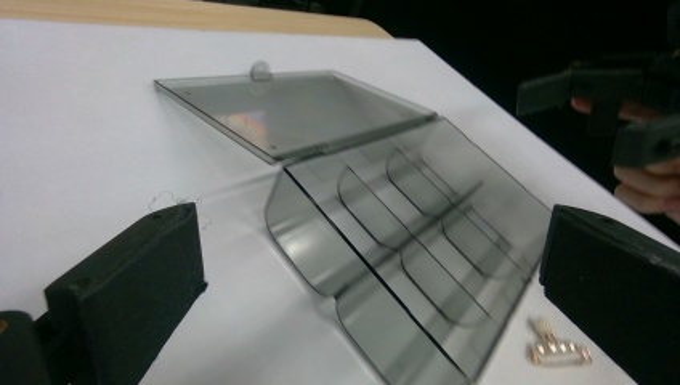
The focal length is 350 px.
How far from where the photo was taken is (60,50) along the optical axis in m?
0.217

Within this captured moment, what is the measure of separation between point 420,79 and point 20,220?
0.429m

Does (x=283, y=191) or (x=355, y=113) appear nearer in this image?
(x=283, y=191)

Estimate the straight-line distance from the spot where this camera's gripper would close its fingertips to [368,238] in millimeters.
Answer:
110

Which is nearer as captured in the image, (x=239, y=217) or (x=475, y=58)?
(x=239, y=217)

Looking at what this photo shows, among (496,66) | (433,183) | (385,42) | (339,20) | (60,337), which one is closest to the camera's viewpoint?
(60,337)

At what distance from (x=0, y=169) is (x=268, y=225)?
12.1cm

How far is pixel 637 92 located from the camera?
0.239 metres

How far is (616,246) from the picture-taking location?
0.061 metres

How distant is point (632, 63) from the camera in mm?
248

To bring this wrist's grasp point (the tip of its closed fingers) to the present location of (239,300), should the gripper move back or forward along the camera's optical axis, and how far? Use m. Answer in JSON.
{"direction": "forward", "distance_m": 0.048}

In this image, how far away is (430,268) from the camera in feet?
0.749

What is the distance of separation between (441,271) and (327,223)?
0.112 metres

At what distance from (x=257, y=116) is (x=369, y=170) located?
9.2 centimetres

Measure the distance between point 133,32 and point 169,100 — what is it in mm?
80

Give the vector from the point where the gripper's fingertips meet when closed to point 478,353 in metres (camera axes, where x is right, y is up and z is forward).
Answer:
(0.050, -0.061, 0.035)

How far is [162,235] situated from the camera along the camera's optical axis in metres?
0.070

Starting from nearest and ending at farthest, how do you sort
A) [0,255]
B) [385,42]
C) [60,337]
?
[60,337] < [0,255] < [385,42]

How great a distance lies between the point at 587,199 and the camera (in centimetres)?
43.5

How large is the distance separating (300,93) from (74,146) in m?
0.173

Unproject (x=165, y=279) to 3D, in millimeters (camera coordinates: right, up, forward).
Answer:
(-36, -18, 71)

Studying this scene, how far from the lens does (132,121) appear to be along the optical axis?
205 millimetres

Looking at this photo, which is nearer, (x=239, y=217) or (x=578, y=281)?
(x=578, y=281)

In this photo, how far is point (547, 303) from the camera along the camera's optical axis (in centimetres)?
26.0

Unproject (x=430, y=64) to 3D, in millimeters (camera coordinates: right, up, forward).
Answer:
(135, 191, 519)

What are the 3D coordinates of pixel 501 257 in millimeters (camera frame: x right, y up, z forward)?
(127, -51, 273)

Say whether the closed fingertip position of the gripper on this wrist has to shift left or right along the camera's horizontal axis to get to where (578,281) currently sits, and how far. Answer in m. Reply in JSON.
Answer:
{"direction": "right", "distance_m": 0.038}
